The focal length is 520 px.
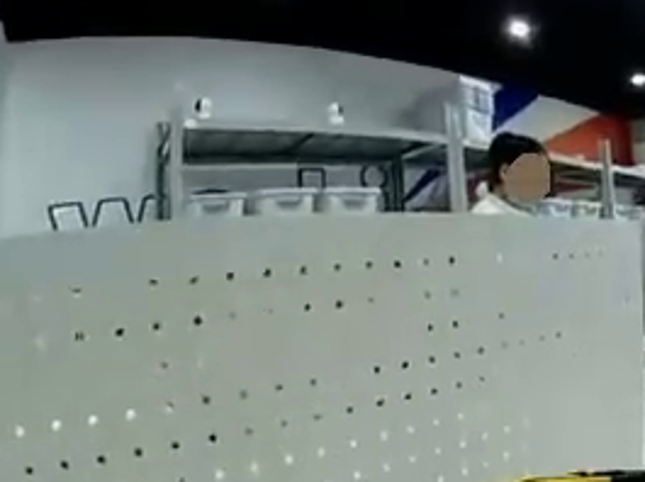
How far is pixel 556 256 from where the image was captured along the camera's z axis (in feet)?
1.510

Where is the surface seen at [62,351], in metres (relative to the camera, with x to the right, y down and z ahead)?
(-0.165, 0.060, 0.286)

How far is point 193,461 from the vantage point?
1.016ft

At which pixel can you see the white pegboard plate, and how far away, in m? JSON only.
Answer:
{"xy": [251, 434], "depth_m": 0.328}

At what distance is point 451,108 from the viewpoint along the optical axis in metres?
2.797

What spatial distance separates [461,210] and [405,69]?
4.391ft

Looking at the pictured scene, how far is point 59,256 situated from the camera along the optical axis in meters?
0.291

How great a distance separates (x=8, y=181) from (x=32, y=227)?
29.7 cm

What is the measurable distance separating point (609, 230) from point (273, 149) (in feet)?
7.765

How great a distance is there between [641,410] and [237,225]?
0.514 m

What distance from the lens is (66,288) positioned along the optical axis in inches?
11.47

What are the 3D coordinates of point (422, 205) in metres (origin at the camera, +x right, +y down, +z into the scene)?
(0.659, -0.241, 3.397)

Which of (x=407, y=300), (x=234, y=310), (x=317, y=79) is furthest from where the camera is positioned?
(x=317, y=79)

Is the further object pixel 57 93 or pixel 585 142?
pixel 585 142

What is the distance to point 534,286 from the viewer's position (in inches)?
17.54

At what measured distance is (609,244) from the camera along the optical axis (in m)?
0.500

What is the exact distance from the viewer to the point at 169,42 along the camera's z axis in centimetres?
282.2

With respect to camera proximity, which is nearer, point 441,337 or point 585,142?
point 441,337
